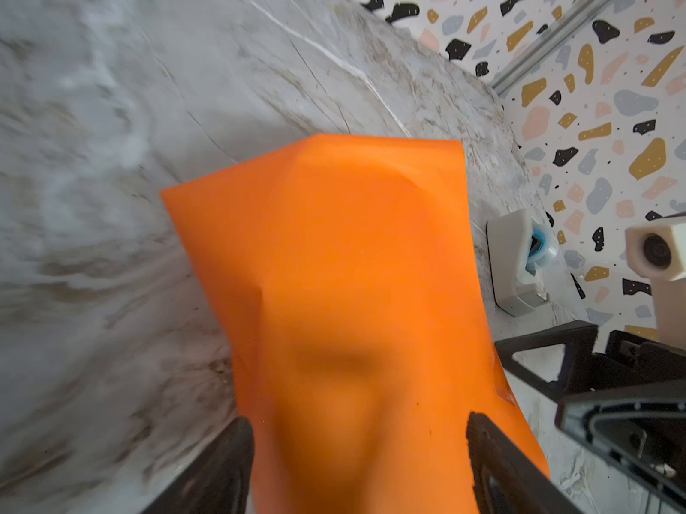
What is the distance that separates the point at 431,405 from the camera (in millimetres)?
120

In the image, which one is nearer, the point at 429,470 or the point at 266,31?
the point at 429,470

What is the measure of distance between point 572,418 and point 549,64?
695mm

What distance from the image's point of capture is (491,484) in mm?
73

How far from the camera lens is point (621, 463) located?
0.12 m

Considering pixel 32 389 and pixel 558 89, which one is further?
pixel 558 89

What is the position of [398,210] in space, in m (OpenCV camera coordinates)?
(0.028, -0.021, 0.143)

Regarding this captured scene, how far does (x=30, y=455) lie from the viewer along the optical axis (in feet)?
0.37

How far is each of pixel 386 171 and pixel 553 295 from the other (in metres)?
0.42

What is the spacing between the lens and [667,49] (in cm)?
44.4

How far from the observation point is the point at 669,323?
0.16m

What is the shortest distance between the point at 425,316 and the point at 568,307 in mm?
454

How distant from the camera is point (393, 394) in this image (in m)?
0.11

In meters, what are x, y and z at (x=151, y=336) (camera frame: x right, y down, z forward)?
(-0.092, 0.036, 0.145)

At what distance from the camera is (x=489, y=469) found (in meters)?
0.07

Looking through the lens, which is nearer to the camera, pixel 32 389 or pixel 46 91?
pixel 32 389

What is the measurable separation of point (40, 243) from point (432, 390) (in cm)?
18.3
